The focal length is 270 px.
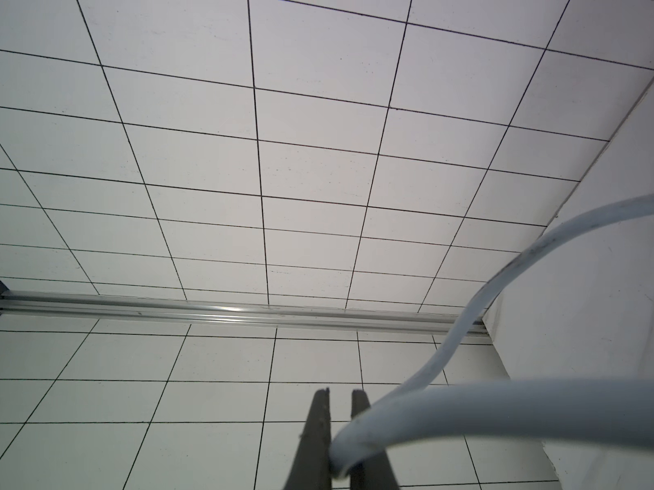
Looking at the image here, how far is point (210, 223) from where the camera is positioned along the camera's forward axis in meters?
0.416

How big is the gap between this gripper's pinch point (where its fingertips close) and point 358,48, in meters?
0.307

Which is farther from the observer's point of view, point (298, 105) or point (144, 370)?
point (144, 370)

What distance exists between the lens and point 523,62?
29.1 cm

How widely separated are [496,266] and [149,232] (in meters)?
0.572

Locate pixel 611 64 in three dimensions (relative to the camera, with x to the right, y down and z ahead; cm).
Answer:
(31.3, -18.7, 29.1)

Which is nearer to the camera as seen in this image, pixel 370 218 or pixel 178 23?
pixel 178 23

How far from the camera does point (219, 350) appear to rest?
50.1 centimetres

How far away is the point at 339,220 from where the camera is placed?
0.416 m

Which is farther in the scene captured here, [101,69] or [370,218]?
[370,218]

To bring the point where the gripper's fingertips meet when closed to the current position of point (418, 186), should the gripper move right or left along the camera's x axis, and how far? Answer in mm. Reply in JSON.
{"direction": "right", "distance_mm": 126}

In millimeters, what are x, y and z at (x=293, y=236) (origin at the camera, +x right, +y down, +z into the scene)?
(-50, -12, 434)

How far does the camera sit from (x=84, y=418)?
409 millimetres

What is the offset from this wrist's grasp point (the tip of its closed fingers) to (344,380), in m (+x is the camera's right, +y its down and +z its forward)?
(0.029, 0.173, 0.390)

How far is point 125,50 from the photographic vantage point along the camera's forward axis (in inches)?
11.13

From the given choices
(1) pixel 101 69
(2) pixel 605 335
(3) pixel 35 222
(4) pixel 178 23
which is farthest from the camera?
(3) pixel 35 222

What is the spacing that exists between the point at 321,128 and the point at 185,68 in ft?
0.499

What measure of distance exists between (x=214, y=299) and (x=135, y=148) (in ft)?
0.891

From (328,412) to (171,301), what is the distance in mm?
526

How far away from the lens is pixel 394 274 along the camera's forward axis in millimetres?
490

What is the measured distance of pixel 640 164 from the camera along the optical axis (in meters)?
0.295

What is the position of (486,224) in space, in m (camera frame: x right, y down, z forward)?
(0.251, -0.030, 0.424)

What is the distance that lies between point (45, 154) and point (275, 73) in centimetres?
29.7

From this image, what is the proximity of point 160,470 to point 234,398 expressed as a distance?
0.379 ft

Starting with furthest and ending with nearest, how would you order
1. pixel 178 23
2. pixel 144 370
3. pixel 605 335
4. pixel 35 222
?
pixel 144 370 → pixel 35 222 → pixel 605 335 → pixel 178 23

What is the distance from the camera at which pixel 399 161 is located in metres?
0.360

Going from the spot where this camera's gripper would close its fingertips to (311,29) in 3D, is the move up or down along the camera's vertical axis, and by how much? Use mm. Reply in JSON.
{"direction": "up", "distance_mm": 251}
